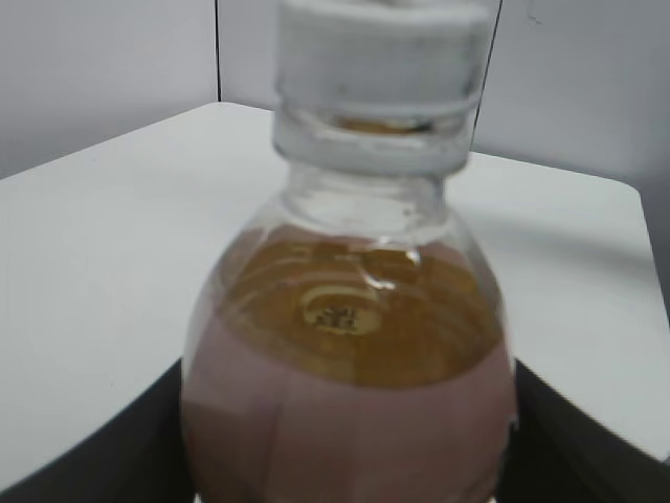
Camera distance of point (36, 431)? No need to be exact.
roughly 24 cm
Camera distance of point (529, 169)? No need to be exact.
roughly 59 cm
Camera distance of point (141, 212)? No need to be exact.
roughly 43 cm
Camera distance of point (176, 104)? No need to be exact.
roughly 69 cm
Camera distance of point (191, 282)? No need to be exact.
roughly 35 cm
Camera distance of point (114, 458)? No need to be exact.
roughly 8 cm
